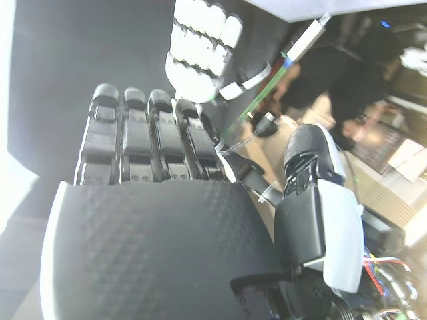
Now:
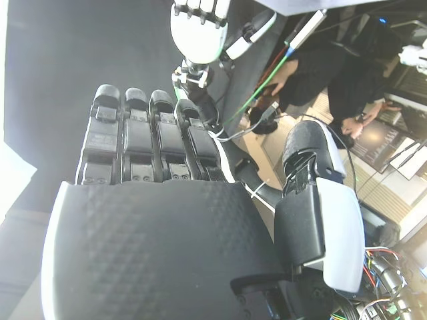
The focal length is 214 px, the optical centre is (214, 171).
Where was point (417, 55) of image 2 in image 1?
[419, 58]
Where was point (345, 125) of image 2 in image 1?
[345, 126]
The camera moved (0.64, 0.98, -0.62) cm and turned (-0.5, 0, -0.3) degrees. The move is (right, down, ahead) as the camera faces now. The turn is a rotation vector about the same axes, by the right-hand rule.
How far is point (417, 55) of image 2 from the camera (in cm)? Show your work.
Same point in image 1: (419, 58)
Lens distortion: too large to triangulate
Depth: about 76.8 cm
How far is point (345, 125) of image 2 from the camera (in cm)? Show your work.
Same point in image 1: (345, 126)
Lens distortion: small
With the camera's turn undone = (345, 126) rotated by (0.5, 0, 0.3) degrees = (345, 125)
Shift in x = 345 - 345 = 0 px, too small to triangulate
Depth: about 157.6 cm
